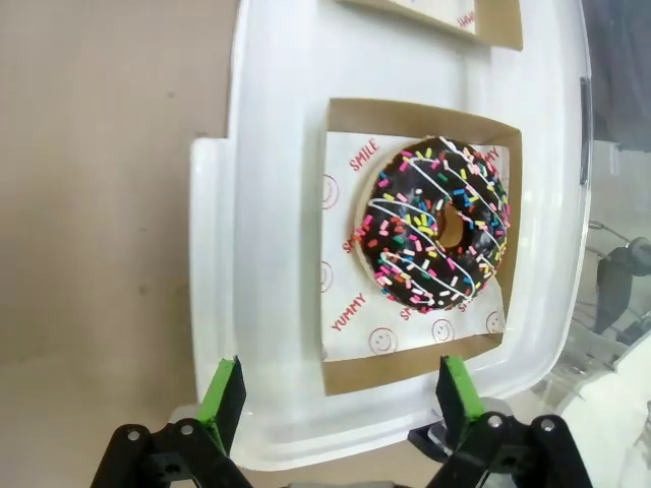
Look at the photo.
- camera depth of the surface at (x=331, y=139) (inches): 6.3
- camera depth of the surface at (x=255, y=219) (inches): 6.4
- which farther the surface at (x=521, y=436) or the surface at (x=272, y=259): surface at (x=272, y=259)
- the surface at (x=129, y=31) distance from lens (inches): 5.4
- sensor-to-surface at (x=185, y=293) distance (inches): 6.7
